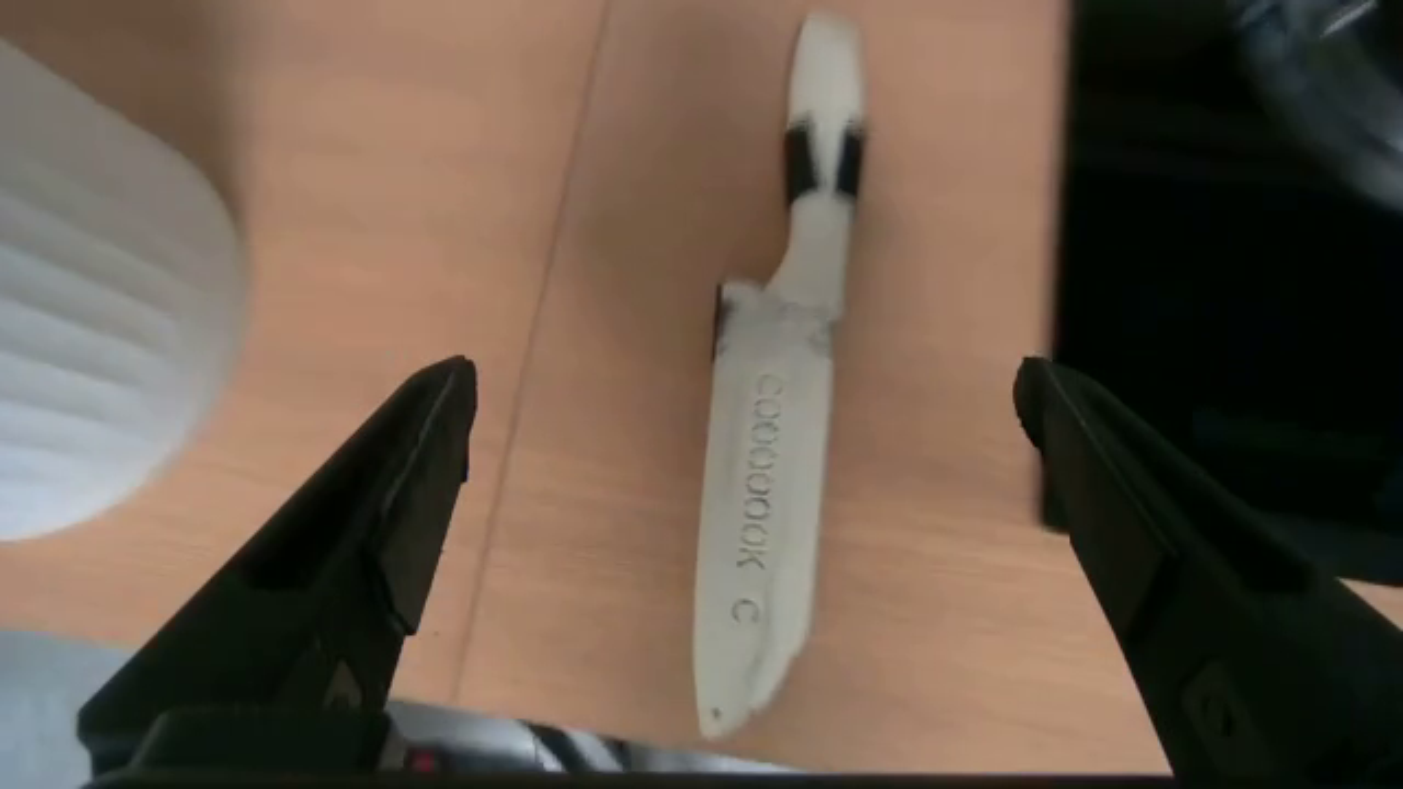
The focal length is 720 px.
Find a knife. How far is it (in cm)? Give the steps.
Position in the image: (772, 513)
Edge pixels: (713, 371), (831, 384)
Apparent span = sqrt((831 - 713)^2 + (384 - 371)^2) = 119 px
Real span: about 4.4 cm
Depth = focal length * real span / apparent span = 720 * 4.4 / 119 = 26.6 cm
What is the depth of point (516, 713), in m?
0.252
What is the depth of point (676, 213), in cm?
29.8
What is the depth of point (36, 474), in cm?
20.9
